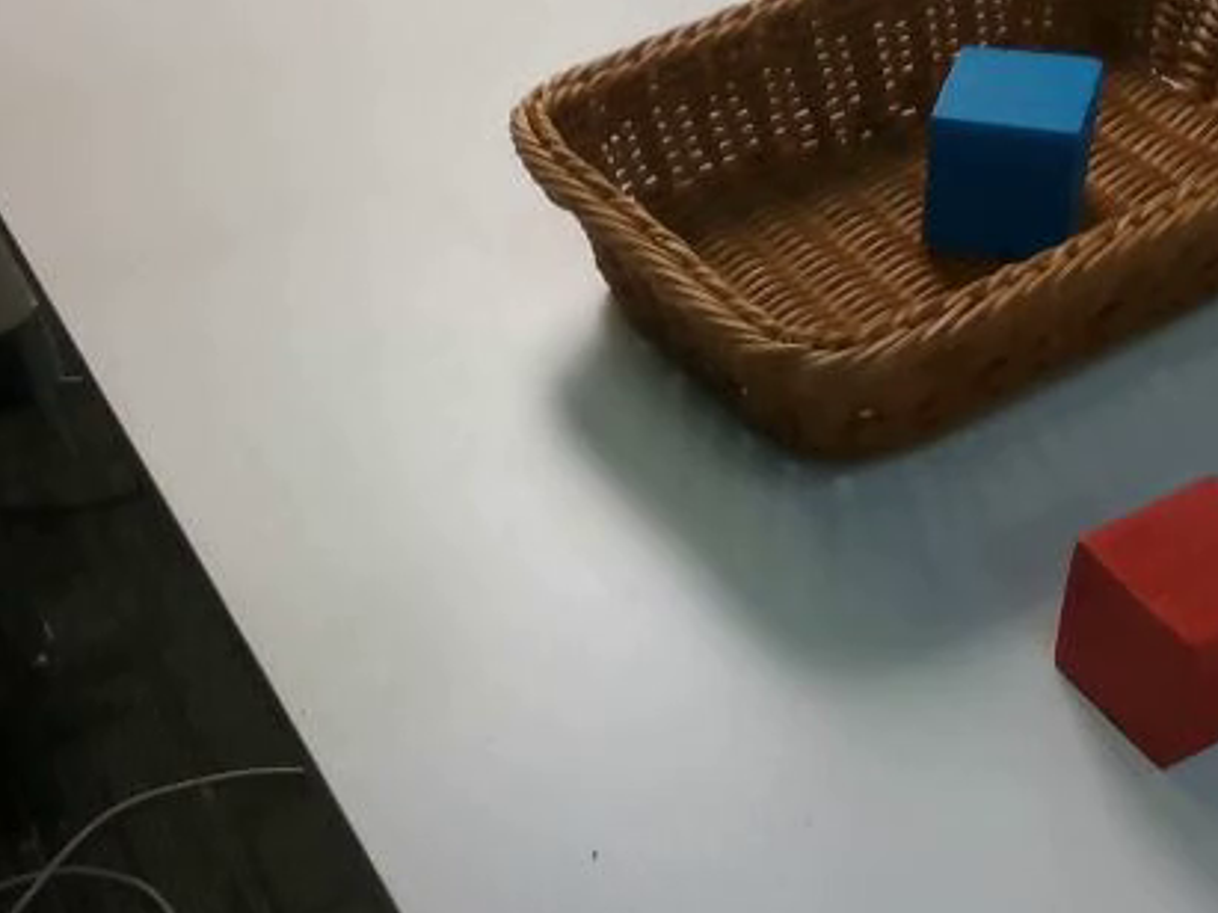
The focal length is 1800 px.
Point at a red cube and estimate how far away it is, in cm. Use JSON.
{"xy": [1195, 603], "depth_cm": 47.4}
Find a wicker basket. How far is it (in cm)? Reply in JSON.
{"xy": [733, 158], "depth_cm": 67.9}
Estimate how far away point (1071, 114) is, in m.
0.606
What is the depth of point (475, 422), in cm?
61.5
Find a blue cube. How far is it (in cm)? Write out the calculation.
Location: (1012, 125)
Endpoints: (930, 147), (1086, 162)
Span in the image = √((1086 - 930)² + (162 - 147)²) = 157 px
True span ≈ 5.2 cm
Depth = focal length · true span / span in the image = 1800 · 5.2 / 157 = 59.6 cm
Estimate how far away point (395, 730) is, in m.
0.522
